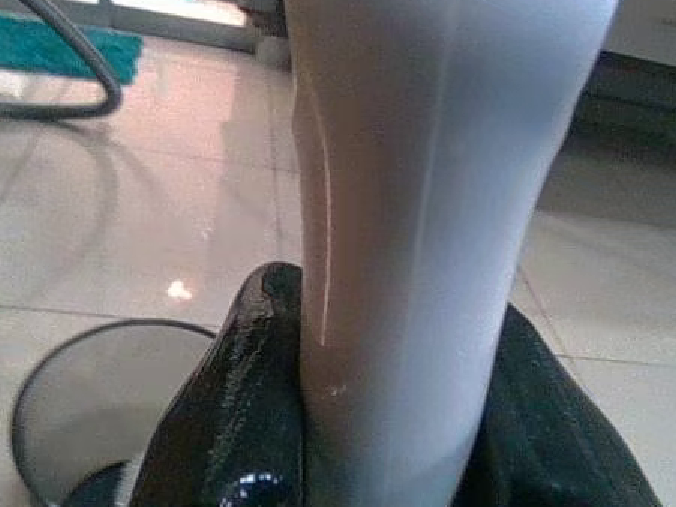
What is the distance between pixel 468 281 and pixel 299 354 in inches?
0.83

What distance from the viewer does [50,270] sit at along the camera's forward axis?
3.100 feet

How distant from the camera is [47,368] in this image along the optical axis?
0.557m

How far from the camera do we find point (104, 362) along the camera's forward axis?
0.619m

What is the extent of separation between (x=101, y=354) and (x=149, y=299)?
346mm

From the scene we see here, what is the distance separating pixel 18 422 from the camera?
1.667 feet

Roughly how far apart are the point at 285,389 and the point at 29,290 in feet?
3.150

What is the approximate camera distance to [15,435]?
1.640 feet

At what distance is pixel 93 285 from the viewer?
943 millimetres

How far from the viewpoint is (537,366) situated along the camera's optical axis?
0.223ft

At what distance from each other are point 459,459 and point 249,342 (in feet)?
0.082

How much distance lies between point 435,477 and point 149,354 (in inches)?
24.44

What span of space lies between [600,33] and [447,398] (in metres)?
0.037

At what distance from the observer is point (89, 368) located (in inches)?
23.93

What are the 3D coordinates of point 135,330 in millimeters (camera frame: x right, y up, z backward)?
(-205, -78, -617)

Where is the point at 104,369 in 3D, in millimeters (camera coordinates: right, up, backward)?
(-240, -119, -624)

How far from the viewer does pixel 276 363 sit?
0.064m

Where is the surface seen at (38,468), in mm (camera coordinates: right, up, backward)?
(-282, -202, -568)
